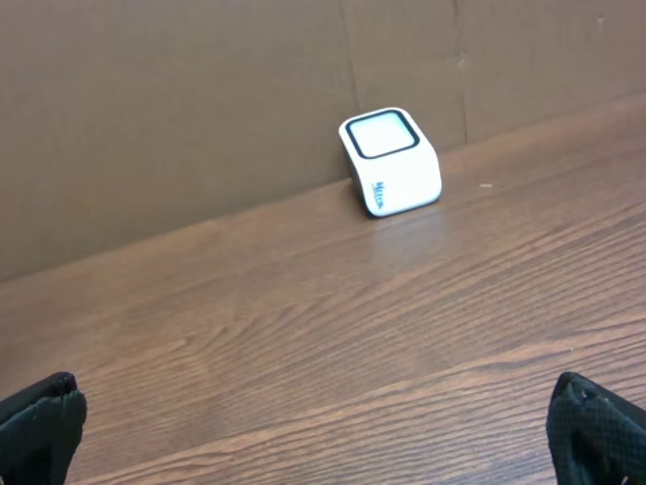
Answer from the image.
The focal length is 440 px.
Q1. In this picture, how far from the camera is the surface at column 35, row 72?
A1. Approximately 519 mm.

Q2. How far is it from the surface at column 514, row 359 over to the surface at column 35, row 72?
A2. It's about 606 mm.

Q3. The surface at column 514, row 359 is how far from the camera?
A3. It's 301 mm away.

